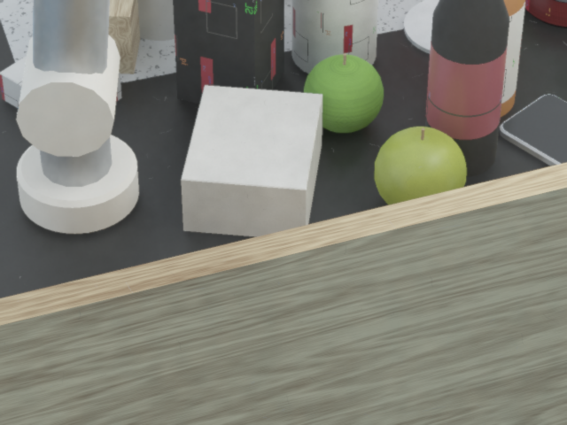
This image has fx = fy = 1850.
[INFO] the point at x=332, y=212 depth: 147 cm
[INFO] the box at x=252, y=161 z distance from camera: 144 cm
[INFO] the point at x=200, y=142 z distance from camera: 145 cm
